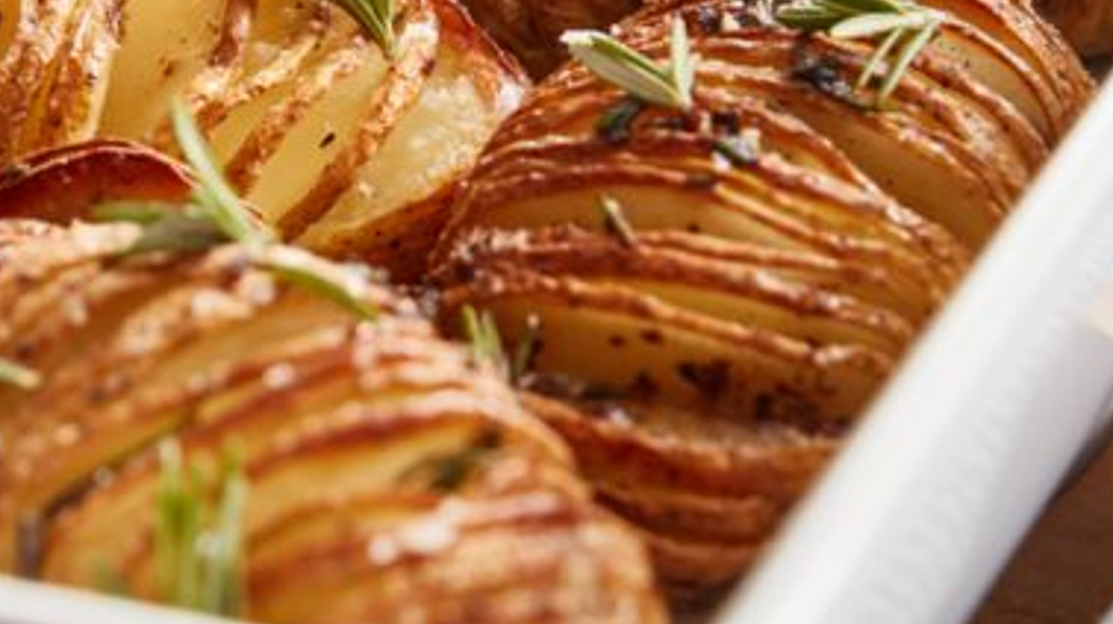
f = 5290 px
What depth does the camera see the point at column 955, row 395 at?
40.0 centimeters
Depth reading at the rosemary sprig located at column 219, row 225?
42.7 centimeters
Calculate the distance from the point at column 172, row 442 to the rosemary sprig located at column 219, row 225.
2.6 centimeters
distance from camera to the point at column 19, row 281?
43.3 centimeters
